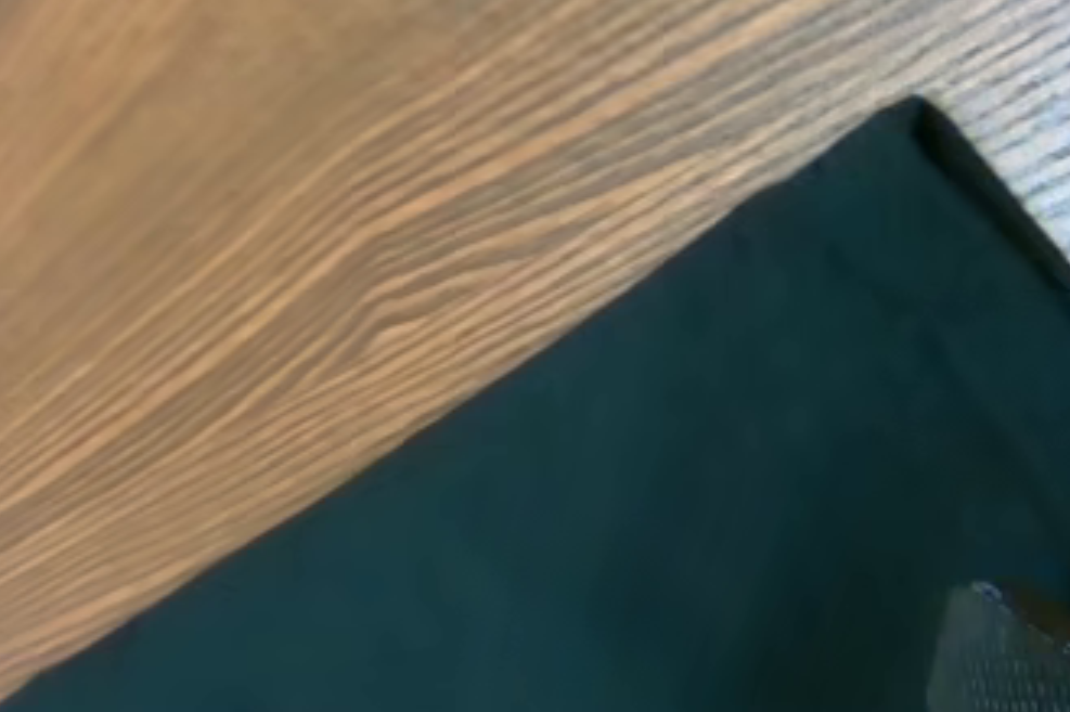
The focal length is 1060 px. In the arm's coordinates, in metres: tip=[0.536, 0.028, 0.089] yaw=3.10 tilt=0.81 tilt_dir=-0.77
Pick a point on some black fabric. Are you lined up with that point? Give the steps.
Black fabric: at (580, 635)
Spot straight below the gripper: (813, 495)
Offset right in the image ≈ -0.045 m
Offset up in the image ≈ -0.031 m
Image right, in the arm's axes = (cos(yaw), sin(yaw)) = (cos(3.10), sin(3.10)) = (-0.999, 0.042)
Image up, in the arm's axes = (-sin(yaw), cos(yaw)) = (-0.042, -0.999)
Move = offset right · image right + offset up · image up = -0.045 · (-0.999, 0.042) + (-0.031) · (-0.042, -0.999) = (0.046, 0.029) m
New position = tip + move = (0.536, 0.028) + (0.046, 0.029) = (0.582, 0.057) m
Length of the move = √(0.046² + 0.029²) = 0.054 m
Lined up (within 0.02 m)? 0.054 ≥ 0.02, so no
